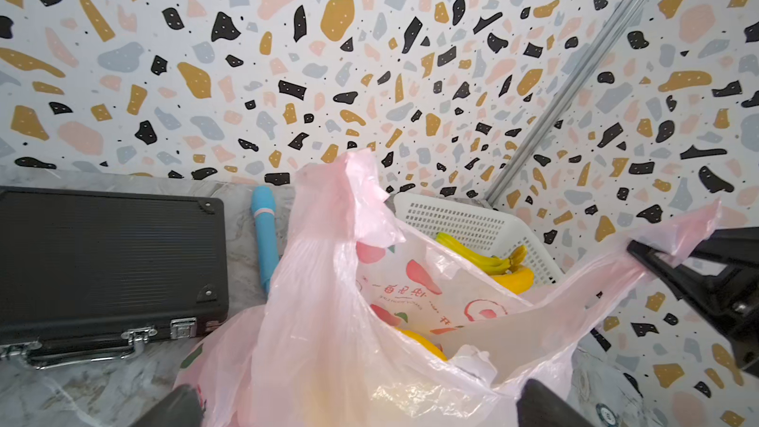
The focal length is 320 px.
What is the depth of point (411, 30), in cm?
59.3
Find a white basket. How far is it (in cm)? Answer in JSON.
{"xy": [489, 231], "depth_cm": 74.2}
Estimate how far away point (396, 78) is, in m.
0.647
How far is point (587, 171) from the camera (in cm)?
78.6
